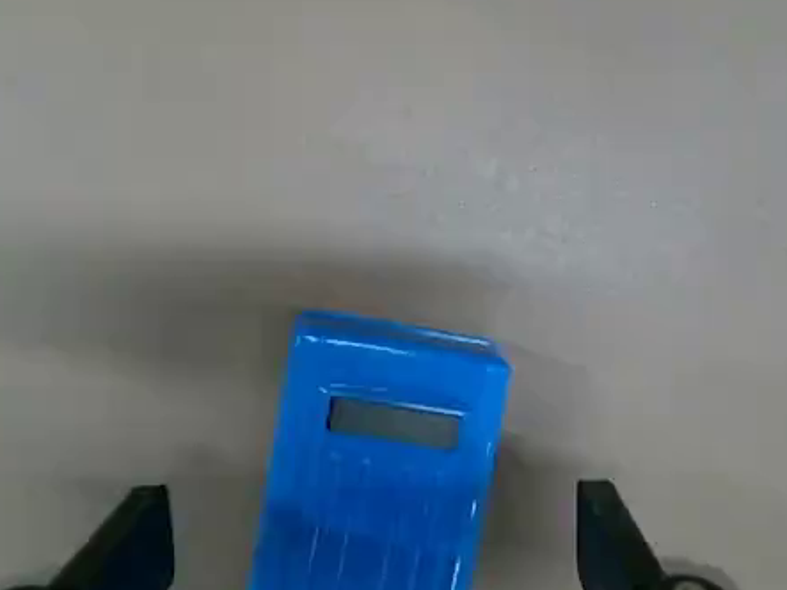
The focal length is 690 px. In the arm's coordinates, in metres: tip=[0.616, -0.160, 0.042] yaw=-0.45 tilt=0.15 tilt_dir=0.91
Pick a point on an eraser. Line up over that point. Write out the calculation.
Eraser: at (377, 486)
Spot straight below the gripper: (380, 482)
Error right in the picture ≈ -0.001 m
Error up in the picture ≈ 0.000 m
Picture right, in the arm's axes = (cos(yaw), sin(yaw)) = (cos(-0.45), sin(-0.45)) = (0.900, -0.435)
Picture up, in the arm's axes = (-sin(yaw), cos(yaw)) = (0.435, 0.900)
Move = error right * picture right + error up * picture up = -0.001 * (0.900, -0.435) + 0.000 * (0.435, 0.900) = (-0.001, 0.000) m
Target = tip + move = (0.616, -0.160) + (-0.001, 0.000) = (0.615, -0.160) m
Length of the move = sqrt((-0.001)^2 + 0.000^2) = 0.001 m
Lined up to begin with (within 0.02 m)? 0.001 < 0.02, so yes
